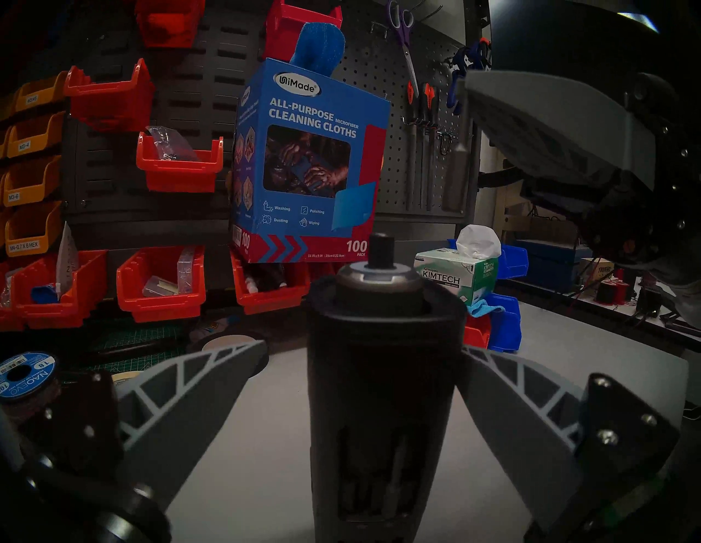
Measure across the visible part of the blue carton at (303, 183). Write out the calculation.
Physical size: about 23.3 cm
Edge pixels: (292, 261), (319, 74)
Size in pixels = sqrt((319 - 292)^2 + (261 - 74)^2) = 189 px
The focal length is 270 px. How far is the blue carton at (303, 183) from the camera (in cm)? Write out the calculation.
Distance = focal length * physical size / size in pixels = 270 * 23.3 / 189 = 33.3 cm
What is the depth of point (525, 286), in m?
0.86
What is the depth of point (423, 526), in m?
0.17
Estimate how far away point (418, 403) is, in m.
0.08
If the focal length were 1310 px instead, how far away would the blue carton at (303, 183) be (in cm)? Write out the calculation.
Distance = focal length * physical size / size in pixels = 1310 * 23.3 / 189 = 161.5 cm
